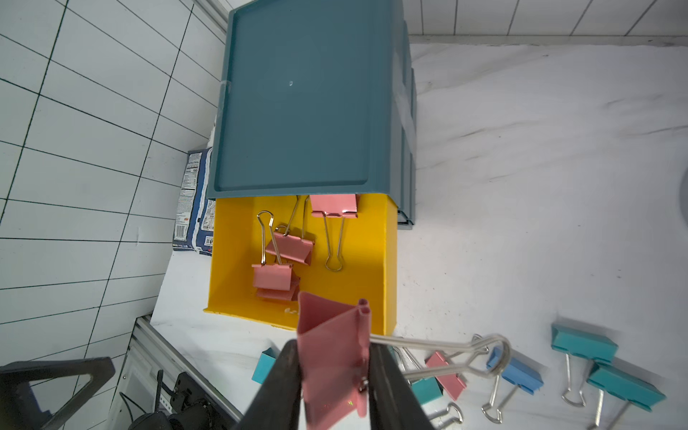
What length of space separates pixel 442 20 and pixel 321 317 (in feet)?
1.589

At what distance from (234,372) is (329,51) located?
1.742ft

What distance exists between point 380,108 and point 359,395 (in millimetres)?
173

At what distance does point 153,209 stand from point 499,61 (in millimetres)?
743

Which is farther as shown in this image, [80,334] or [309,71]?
[80,334]

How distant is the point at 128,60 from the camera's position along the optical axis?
464 mm

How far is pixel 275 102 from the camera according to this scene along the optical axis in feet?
0.758

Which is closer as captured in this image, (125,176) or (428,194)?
(428,194)

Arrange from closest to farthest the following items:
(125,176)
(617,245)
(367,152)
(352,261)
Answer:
1. (367,152)
2. (352,261)
3. (617,245)
4. (125,176)

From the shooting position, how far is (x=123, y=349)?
60.5 centimetres

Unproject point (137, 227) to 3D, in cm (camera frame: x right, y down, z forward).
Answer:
(-45.7, 2.6, 55.7)

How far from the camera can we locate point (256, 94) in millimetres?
243

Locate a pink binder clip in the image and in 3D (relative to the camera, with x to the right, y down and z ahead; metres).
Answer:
(328, 327), at (-0.002, 0.034, 0.079)

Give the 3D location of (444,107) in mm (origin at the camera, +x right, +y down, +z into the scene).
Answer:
(175, -161, 385)

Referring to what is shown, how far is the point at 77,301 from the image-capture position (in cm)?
49.7

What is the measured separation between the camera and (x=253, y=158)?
23.2 centimetres

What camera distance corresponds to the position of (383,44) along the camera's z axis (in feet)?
0.639

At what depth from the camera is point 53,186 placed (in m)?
0.420
